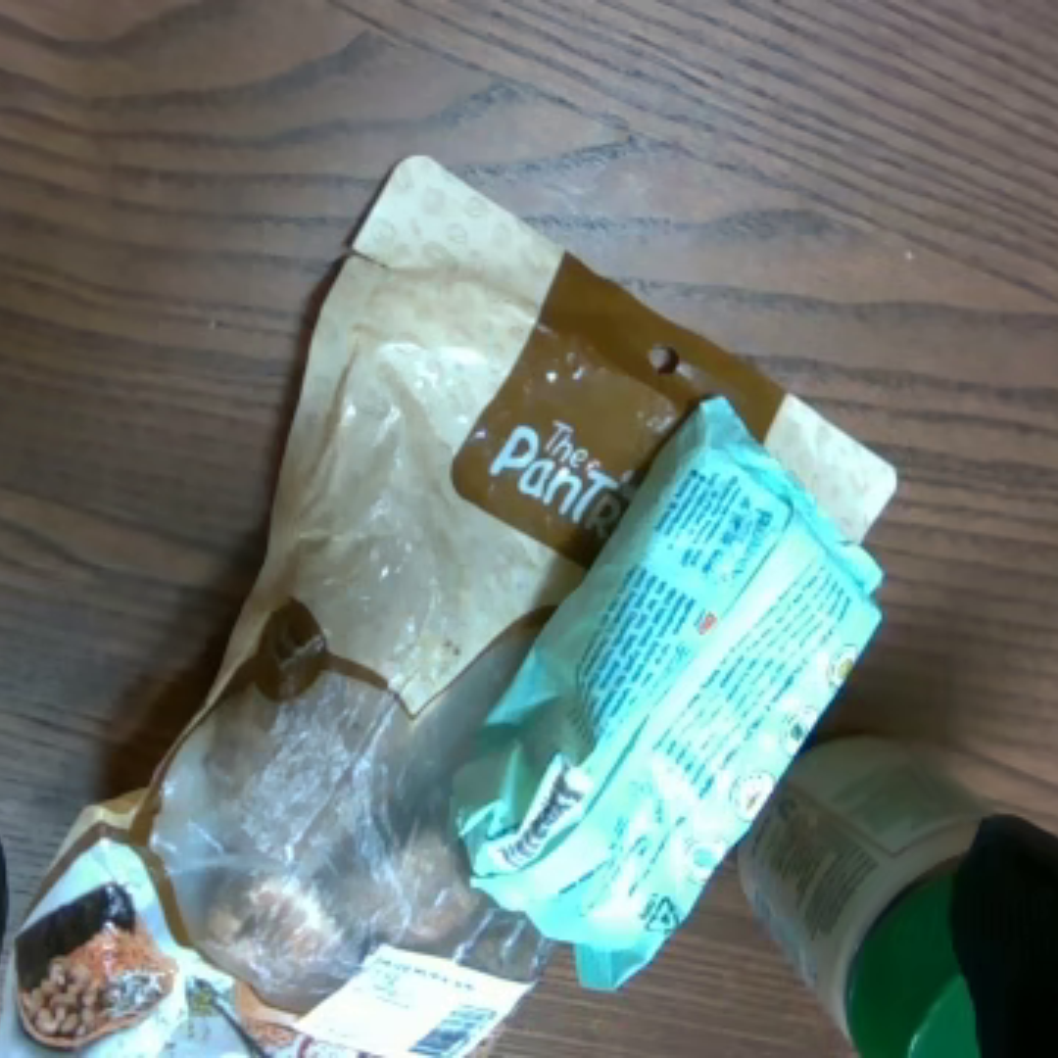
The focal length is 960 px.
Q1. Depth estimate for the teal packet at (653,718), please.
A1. 21.4 centimetres.

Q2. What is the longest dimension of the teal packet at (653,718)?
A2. 11.7 centimetres.

